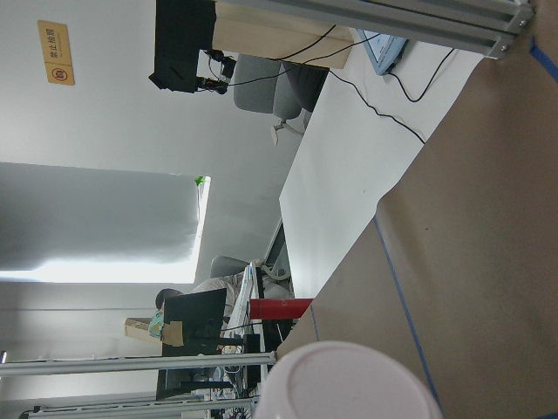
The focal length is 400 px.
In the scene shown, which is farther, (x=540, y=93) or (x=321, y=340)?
(x=321, y=340)

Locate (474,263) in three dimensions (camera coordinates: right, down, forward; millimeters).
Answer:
(257, 72, 531)

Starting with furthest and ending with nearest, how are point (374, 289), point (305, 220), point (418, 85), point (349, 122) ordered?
point (305, 220)
point (349, 122)
point (418, 85)
point (374, 289)

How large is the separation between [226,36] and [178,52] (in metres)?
0.142

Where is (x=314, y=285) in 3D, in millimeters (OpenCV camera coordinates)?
(114, 256, 1343)

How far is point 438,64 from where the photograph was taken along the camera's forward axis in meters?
0.784

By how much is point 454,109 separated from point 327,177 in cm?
71.3

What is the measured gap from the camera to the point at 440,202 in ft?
1.972

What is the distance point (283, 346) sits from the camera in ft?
4.259

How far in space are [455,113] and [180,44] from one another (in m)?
0.799

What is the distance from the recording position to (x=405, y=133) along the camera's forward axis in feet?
2.888

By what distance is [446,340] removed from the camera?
22.66 inches

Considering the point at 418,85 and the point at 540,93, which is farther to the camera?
the point at 418,85

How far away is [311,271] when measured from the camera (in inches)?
54.12

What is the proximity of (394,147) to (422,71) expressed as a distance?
17.2 cm

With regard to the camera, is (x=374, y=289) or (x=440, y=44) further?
(x=374, y=289)

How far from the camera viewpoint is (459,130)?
57.0cm

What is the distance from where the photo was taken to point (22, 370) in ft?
3.746

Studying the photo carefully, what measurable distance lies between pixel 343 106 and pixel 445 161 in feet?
2.135

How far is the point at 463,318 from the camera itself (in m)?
0.546

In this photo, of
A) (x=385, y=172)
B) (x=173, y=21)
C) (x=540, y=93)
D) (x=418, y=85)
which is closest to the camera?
(x=540, y=93)

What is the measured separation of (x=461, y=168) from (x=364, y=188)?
0.492 m

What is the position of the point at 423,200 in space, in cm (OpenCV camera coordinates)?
(22.8, -1.3, 64.2)
